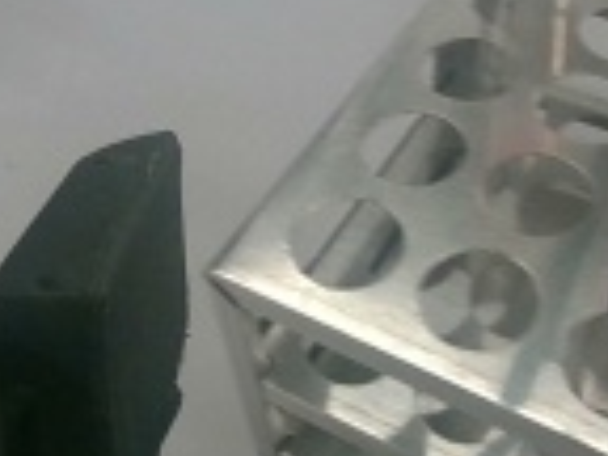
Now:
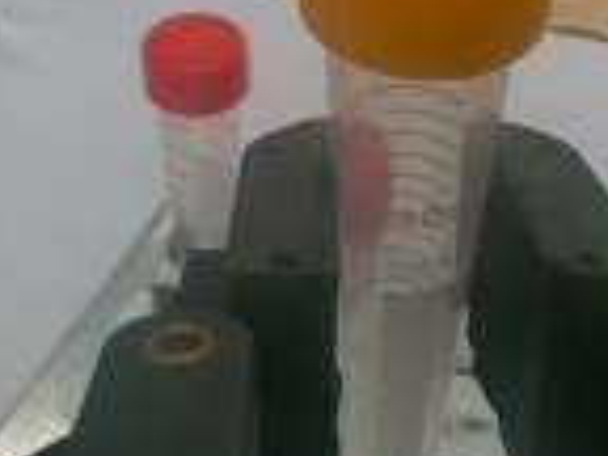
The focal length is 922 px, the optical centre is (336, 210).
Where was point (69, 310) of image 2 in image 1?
[304, 98]
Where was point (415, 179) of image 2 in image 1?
moved
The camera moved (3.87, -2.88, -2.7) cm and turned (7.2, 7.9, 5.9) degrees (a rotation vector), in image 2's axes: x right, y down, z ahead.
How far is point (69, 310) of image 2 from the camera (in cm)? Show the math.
Match in image 1: (304, 98)
Lens distortion: small
Corrected for the turn = (304, 98) rotated by (-7.2, -7.9, -5.9) degrees = (171, 224)
Shift in x = 171 - 69 = 102 px
Pixels from centre = 171 - 336 = -165 px
Depth = (focal length * move right - pixels from centre * move ahead) / shift = (922 * 3.87 - (-165) * (-2.7)) / 102 = (3568.14 - 445.5) / 102 = 3122.64 / 102 = 30.6 cm
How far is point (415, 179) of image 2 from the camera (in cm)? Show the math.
Match in image 1: it moved, so can't triangulate
Estimated depth: about 7.9 cm
